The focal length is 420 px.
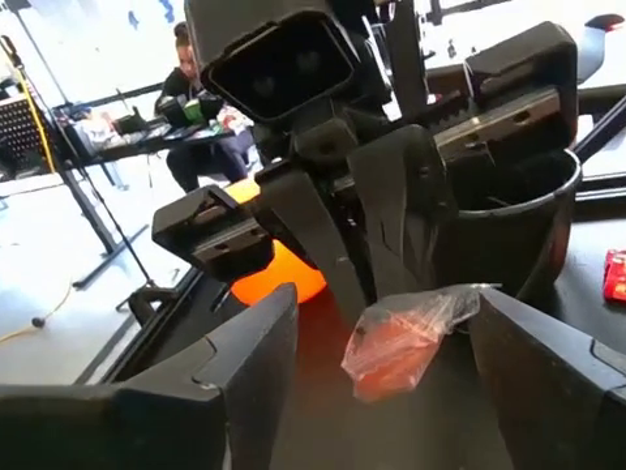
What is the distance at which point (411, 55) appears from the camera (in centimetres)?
50.4

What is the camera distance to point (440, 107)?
0.547 ft

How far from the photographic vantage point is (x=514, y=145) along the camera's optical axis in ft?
0.578

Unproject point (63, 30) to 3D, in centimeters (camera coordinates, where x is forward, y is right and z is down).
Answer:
(318.4, -181.9, -149.2)

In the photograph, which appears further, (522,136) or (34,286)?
(34,286)

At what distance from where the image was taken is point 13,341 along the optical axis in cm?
240.3

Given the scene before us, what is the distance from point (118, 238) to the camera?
10.035 feet

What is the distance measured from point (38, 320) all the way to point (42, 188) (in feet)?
6.174

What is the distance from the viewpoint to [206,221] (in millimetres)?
199

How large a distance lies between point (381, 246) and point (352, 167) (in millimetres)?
32

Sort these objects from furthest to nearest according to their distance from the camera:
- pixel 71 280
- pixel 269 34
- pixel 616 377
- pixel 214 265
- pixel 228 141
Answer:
pixel 71 280 → pixel 228 141 → pixel 214 265 → pixel 269 34 → pixel 616 377

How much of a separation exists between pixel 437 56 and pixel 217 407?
1003 millimetres

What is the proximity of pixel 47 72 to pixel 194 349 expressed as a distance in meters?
4.028

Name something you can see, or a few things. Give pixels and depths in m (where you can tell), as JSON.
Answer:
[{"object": "black bucket", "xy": [530, 210], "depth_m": 0.354}, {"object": "orange bowl", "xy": [283, 276]}]

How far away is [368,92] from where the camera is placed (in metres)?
0.175

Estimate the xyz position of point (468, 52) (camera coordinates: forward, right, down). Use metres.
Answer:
(0.898, 0.339, -0.395)

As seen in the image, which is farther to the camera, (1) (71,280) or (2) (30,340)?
(1) (71,280)

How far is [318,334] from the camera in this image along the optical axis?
496mm
